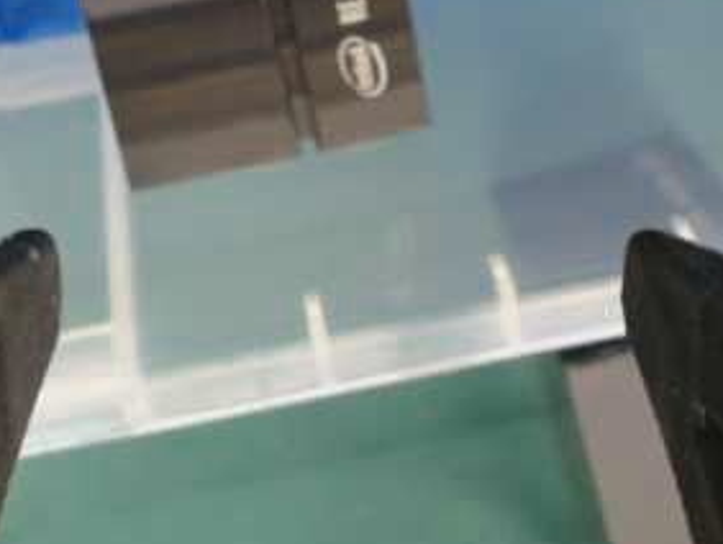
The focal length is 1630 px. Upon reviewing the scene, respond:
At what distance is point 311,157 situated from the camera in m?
0.31

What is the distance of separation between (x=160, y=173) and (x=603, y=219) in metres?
0.08

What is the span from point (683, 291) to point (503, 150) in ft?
0.52

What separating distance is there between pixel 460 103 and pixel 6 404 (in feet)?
0.59

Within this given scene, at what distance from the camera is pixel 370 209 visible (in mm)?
290

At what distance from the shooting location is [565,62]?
32.6 centimetres

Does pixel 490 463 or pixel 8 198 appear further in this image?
pixel 490 463

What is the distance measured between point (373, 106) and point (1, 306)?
151mm

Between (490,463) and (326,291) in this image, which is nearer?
(326,291)

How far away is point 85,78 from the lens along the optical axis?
0.37m

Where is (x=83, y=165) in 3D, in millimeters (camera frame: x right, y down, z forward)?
(-55, -21, 319)

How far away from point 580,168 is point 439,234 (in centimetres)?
3.1

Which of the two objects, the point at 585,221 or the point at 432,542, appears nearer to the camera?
the point at 585,221

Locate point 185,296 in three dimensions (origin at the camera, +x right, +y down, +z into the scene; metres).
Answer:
(-0.029, 0.004, 0.272)

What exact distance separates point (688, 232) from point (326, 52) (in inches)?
2.72

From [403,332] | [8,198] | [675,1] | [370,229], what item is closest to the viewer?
[403,332]

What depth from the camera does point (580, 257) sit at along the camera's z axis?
26.8 centimetres

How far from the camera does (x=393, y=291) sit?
267mm

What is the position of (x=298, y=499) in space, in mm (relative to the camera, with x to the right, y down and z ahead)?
(-18, 65, 475)

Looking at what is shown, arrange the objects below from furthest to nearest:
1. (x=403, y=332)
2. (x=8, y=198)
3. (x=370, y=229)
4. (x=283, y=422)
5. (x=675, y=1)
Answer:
(x=283, y=422) → (x=675, y=1) → (x=8, y=198) → (x=370, y=229) → (x=403, y=332)

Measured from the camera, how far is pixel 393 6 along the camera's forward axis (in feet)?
0.92

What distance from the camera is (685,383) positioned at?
145mm

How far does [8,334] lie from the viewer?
0.15 metres
